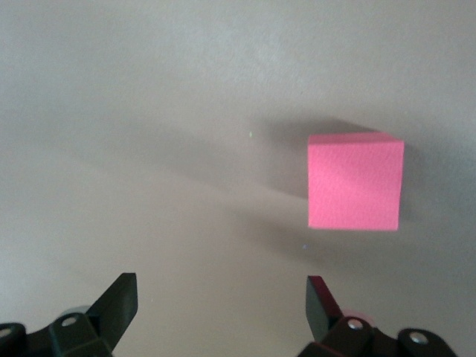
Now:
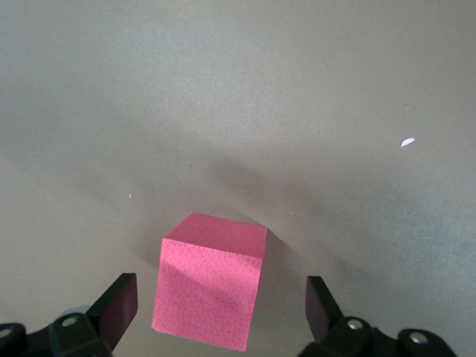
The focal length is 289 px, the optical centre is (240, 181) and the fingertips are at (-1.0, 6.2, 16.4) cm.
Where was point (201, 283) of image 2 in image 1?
[348, 177]
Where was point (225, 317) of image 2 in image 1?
[375, 203]
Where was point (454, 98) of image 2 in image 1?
out of view
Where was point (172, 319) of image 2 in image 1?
[326, 215]
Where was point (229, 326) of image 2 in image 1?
[379, 209]
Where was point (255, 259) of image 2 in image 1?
[397, 144]
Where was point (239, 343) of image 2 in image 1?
[390, 223]
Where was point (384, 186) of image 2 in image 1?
out of view
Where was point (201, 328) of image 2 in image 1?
[354, 217]
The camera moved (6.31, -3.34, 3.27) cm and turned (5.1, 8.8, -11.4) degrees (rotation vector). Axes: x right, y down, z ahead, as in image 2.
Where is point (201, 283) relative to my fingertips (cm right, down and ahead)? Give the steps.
In image 1: (348, 177)
Lens distortion: small
Corrected for the turn = (348, 177) rotated by (-5.1, -8.8, 11.4) degrees = (297, 219)
Shift in x = 297 - 201 = 96 px
Pixels from centre = 297 - 240 = 57 px
Depth = (focal length × move right - pixels from centre × move ahead) / shift = (289 × 6.31 - 57 × 3.27) / 96 = (1823.59 - 186.39) / 96 = 1637.2 / 96 = 17.1 cm
Right of the camera = (x - centre x) × depth / focal length = (201 - 240) × 17.1 / 289 = -2.3 cm
Down from the camera = (y - centre y) × depth / focal length = (283 - 181) × 17.1 / 289 = 6.0 cm
From the fingertips = (right, down, depth) - fingertips = (-2.3, 6.0, 17.1) - (-1.0, 6.2, 16.4) = (-1.3, -0.2, 0.7) cm
Would closing now pinch that exact spot? maybe
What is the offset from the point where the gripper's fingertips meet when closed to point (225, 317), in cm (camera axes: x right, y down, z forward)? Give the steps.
In image 1: (375, 203)
Lens distortion: small
Corrected for the turn = (375, 203) rotated by (-5.1, -8.8, 11.4) degrees = (317, 248)
Shift in x = 317 - 225 = 92 px
Pixels from centre = 317 - 240 = 77 px
Depth = (focal length × move right - pixels from centre × move ahead) / shift = (289 × 6.31 - 77 × 3.27) / 92 = (1823.59 - 251.79) / 92 = 1571.8 / 92 = 17.1 cm
Right of the camera = (x - centre x) × depth / focal length = (225 - 240) × 17.1 / 289 = -0.9 cm
Down from the camera = (y - centre y) × depth / focal length = (317 - 181) × 17.1 / 289 = 8.0 cm
From the fingertips = (right, down, depth) - fingertips = (-0.9, 8.0, 17.1) - (-1.0, 6.2, 16.4) = (0.1, 1.8, 0.7) cm
Would closing now pinch that exact spot? no
